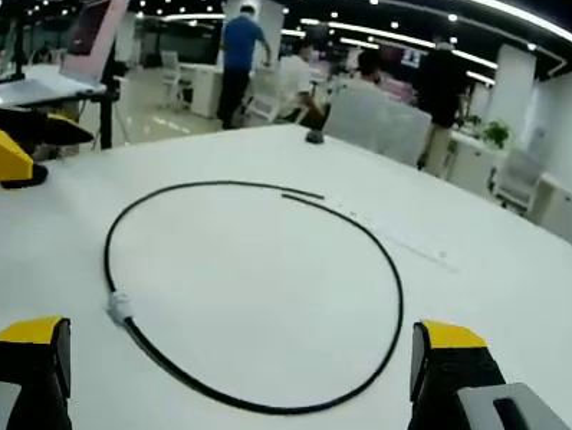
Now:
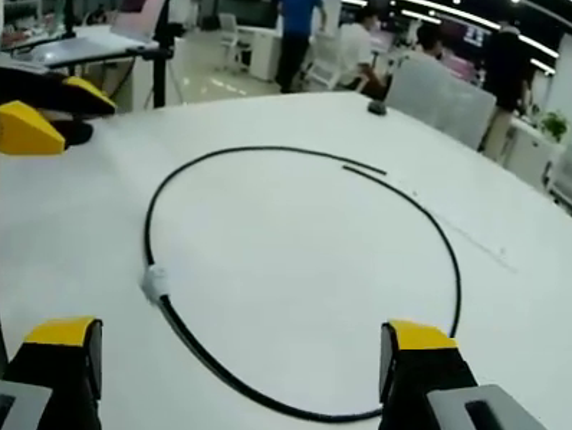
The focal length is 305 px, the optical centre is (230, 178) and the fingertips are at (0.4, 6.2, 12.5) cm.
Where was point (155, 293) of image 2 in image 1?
[119, 316]
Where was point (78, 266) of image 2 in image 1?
[45, 295]
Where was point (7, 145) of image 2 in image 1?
out of view
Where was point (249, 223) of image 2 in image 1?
[200, 251]
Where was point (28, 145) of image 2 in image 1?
out of view
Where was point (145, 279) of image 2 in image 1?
[109, 304]
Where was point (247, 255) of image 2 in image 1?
[200, 279]
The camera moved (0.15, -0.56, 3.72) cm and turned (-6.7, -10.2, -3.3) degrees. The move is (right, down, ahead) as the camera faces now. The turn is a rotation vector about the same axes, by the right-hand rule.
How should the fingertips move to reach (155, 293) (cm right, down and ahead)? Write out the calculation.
In image 1: (119, 316)
Lens distortion: too large to triangulate
Estimated depth: about 24.7 cm
Right of the camera: about -6.5 cm
Down from the camera: about 10.1 cm
Offset = (right, down, depth) - fingertips = (-6.5, 10.1, 24.7) - (0.4, 6.2, 12.5) = (-6.9, 3.9, 12.2) cm
Would closing now pinch that exact spot? no
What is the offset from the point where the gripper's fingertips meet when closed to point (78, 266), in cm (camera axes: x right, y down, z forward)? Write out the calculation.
In image 1: (45, 295)
Lens distortion: too large to triangulate
Estimated depth: about 26.9 cm
Right of the camera: about -15.2 cm
Down from the camera: about 8.8 cm
Offset = (right, down, depth) - fingertips = (-15.2, 8.8, 26.9) - (0.4, 6.2, 12.5) = (-15.6, 2.6, 14.4) cm
Would closing now pinch that exact spot? no
